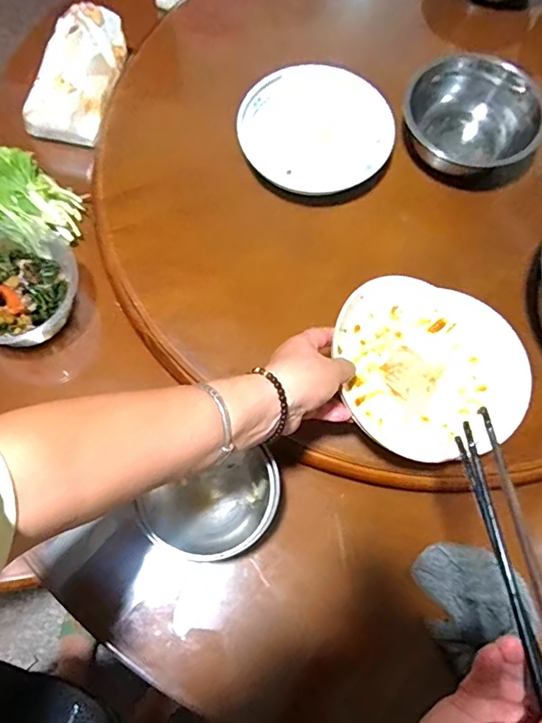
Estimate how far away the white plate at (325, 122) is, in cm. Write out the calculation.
Edges: (235, 129), (396, 129)
Actual size ≈ 19.1 cm
Apparent size = 396 − 235 = 161 px
Focal length ≈ 520 px
Distance = focal length × actual size ÷ apparent size = 520 × 19.1 ÷ 161 = 61.7 cm
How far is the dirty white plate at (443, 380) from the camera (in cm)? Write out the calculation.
Edges: (333, 356), (528, 356)
Actual size ≈ 18.7 cm
Apparent size = 528 − 333 = 195 px
Distance = focal length × actual size ÷ apparent size = 520 × 18.7 ÷ 195 = 49.9 cm
